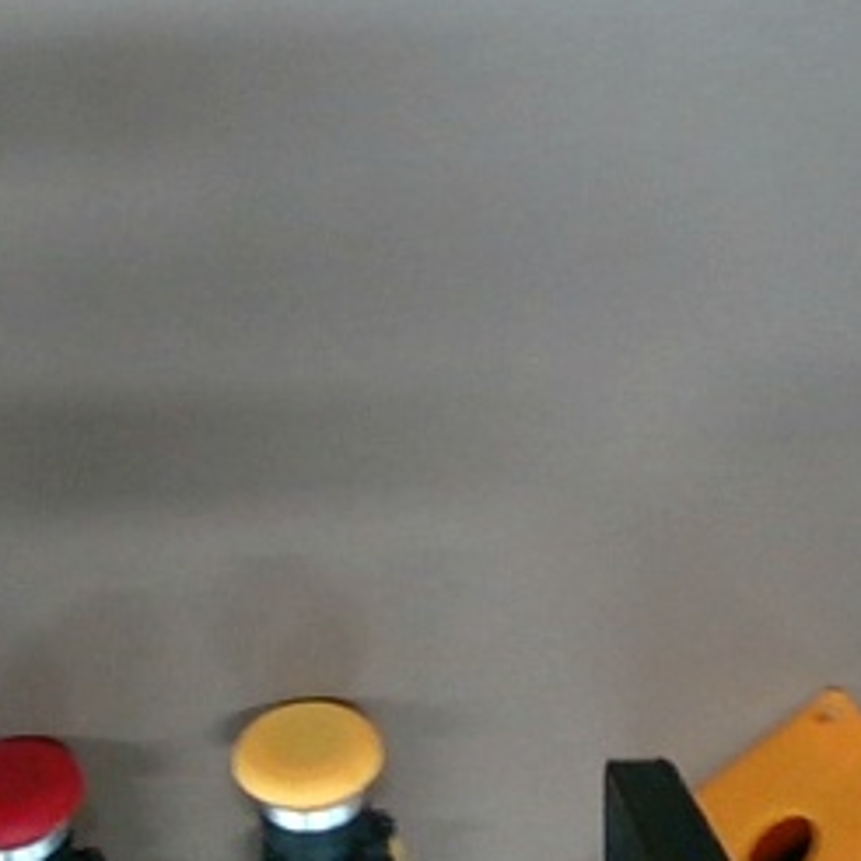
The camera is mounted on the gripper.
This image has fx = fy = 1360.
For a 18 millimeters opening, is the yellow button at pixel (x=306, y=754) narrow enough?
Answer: no
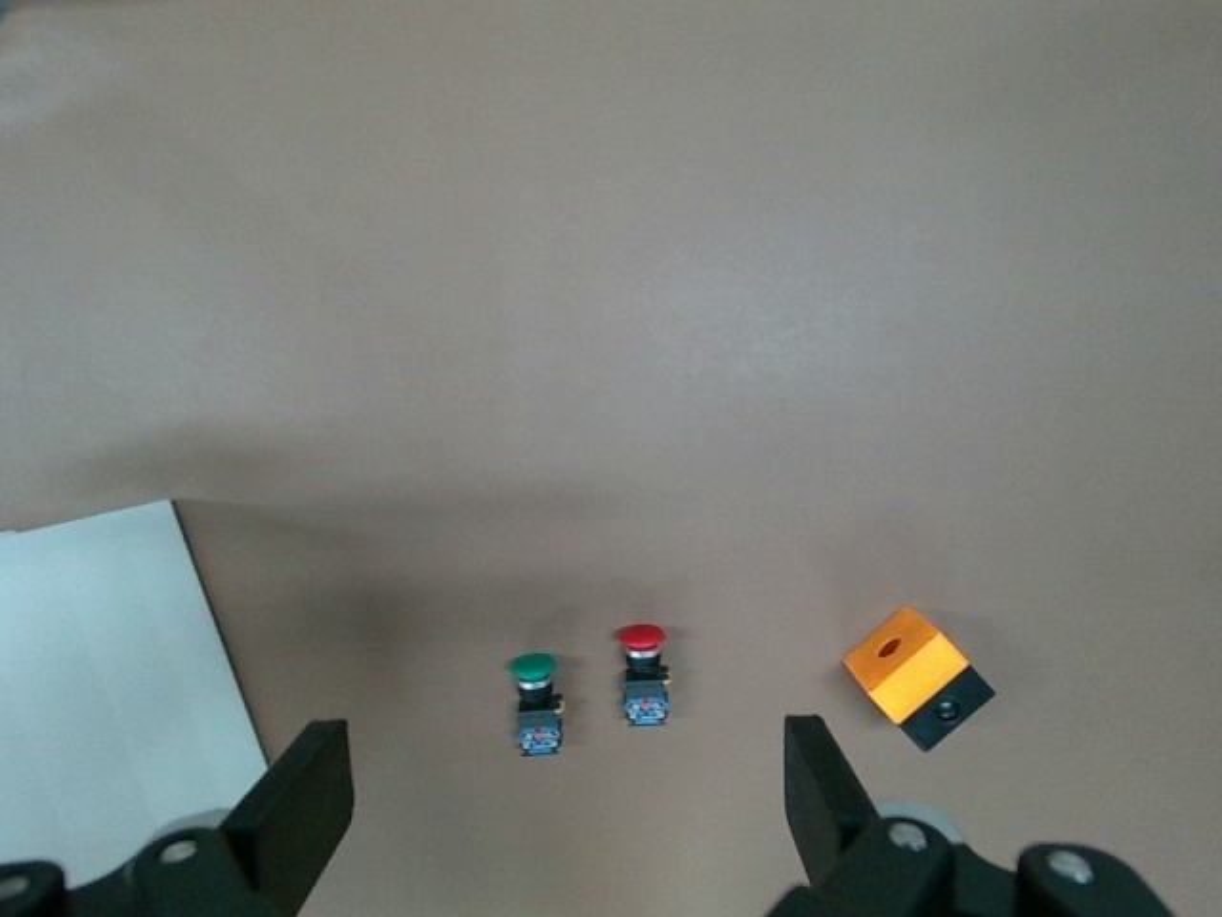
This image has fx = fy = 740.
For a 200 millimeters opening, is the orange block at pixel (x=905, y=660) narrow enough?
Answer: yes
